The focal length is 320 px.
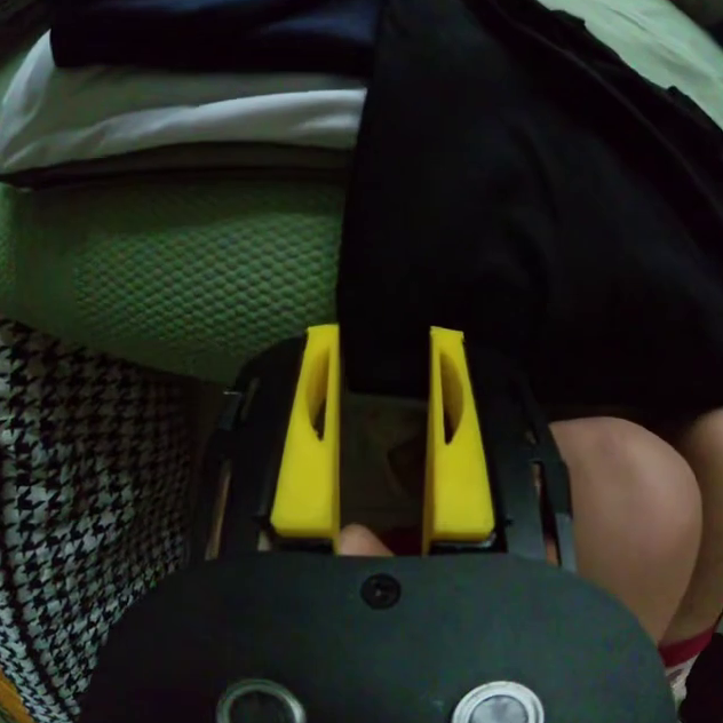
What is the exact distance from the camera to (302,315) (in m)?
0.22

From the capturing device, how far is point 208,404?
69.7cm

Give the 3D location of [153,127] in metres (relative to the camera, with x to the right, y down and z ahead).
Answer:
(-0.140, -0.149, 0.152)

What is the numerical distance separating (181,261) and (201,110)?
105 mm

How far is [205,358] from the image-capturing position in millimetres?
243

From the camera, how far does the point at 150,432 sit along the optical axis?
1.636ft

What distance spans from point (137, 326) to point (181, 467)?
1.708 ft

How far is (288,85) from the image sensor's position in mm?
172

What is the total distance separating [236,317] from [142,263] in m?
0.09

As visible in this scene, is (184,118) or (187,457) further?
(187,457)

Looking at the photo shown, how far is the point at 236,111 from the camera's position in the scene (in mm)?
159

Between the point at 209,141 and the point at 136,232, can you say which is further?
the point at 136,232

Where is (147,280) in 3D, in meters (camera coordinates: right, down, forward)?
(-0.161, -0.058, 0.207)

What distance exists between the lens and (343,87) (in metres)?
0.18

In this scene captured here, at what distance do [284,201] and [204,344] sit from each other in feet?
0.40

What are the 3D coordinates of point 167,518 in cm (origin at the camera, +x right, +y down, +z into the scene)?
(-44.7, 35.9, 61.6)

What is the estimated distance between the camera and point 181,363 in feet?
0.82

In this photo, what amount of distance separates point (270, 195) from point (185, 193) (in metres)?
0.06

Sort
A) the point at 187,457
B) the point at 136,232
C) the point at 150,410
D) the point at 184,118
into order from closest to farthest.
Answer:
1. the point at 184,118
2. the point at 136,232
3. the point at 150,410
4. the point at 187,457

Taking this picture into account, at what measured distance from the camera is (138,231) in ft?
0.64

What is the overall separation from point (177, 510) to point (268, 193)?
75.2cm

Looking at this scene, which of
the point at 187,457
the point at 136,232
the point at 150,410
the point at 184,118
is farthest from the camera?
the point at 187,457

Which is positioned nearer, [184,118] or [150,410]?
[184,118]
